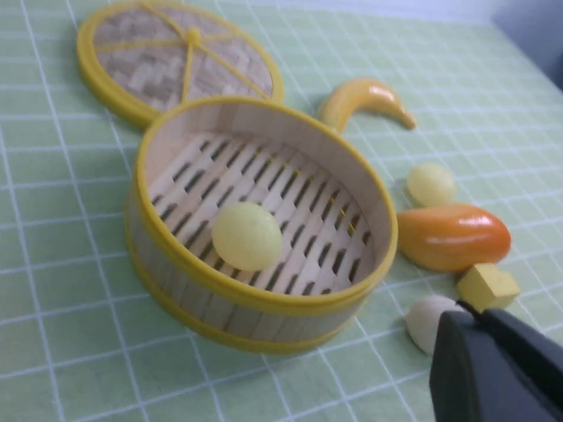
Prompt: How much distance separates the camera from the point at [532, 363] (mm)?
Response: 96

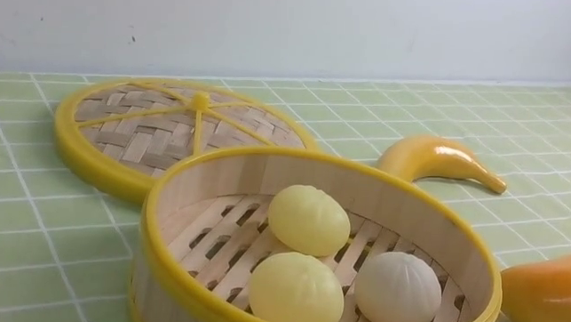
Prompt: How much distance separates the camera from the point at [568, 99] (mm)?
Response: 1112

